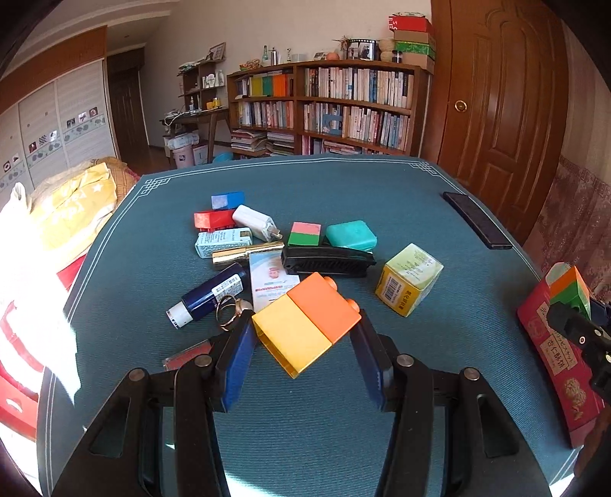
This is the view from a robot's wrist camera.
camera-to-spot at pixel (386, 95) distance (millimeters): 1028
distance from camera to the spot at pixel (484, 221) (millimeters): 329
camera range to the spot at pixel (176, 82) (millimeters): 2369
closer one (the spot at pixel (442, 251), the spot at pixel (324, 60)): spot at pixel (442, 251)
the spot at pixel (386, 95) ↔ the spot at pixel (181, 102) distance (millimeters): 2933
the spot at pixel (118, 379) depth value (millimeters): 149
